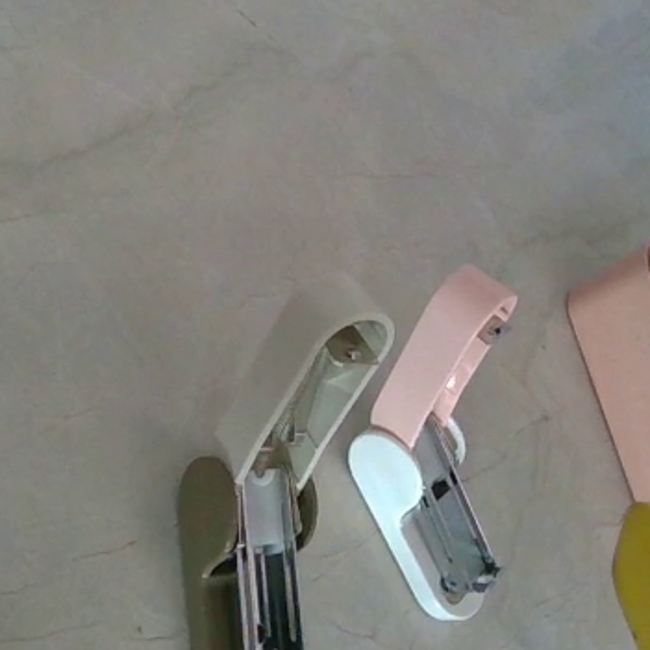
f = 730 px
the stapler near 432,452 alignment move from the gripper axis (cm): right 5.7 and down 7.7
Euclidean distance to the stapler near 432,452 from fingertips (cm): 14.5
